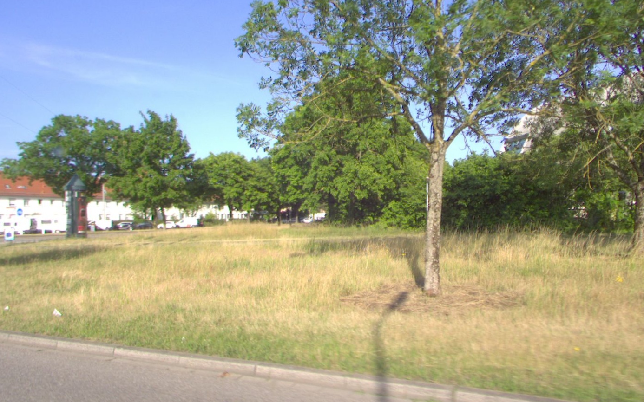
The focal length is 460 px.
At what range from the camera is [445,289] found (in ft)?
33.1

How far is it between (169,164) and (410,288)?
124 ft

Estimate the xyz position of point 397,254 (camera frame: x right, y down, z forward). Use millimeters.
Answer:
(2544, 1740, 15202)

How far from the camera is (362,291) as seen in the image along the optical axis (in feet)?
34.3

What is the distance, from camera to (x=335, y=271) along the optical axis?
1247 centimetres

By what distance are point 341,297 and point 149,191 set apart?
36.6 m

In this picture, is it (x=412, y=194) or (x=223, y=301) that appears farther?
(x=412, y=194)

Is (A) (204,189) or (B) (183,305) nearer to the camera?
(B) (183,305)

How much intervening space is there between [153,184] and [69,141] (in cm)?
1970

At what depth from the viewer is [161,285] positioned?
446 inches

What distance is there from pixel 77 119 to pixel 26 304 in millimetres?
54955

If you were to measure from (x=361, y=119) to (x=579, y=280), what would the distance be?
572cm

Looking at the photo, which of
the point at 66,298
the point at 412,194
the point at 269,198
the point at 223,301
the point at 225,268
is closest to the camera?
the point at 223,301

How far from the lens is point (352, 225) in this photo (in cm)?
3556

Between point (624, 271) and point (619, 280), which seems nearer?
point (619, 280)

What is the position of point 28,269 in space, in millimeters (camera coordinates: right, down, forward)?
(-9692, 2211, 15465)

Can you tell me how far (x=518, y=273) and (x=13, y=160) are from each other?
6154 centimetres

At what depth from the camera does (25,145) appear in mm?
51952

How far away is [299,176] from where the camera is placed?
40.4m

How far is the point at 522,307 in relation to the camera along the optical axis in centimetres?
794

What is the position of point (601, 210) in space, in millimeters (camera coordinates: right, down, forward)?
(15795, 502, 25103)

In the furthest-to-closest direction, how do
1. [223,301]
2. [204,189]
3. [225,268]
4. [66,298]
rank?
[204,189], [225,268], [66,298], [223,301]

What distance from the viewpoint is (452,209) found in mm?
27475
